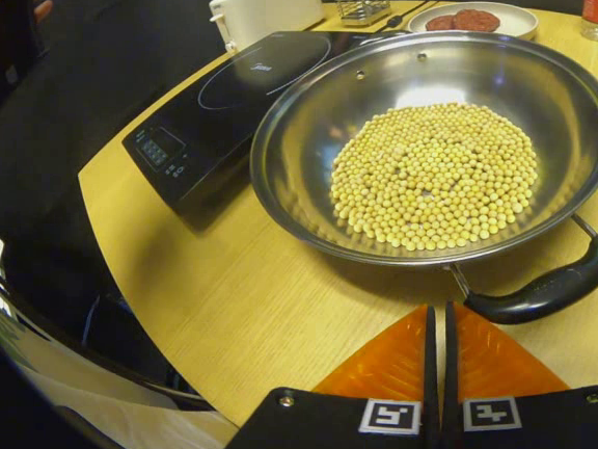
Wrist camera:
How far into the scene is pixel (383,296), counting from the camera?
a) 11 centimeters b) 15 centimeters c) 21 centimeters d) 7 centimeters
c) 21 centimeters

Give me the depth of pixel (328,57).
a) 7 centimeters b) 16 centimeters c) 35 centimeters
c) 35 centimeters

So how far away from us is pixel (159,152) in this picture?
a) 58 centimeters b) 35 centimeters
b) 35 centimeters

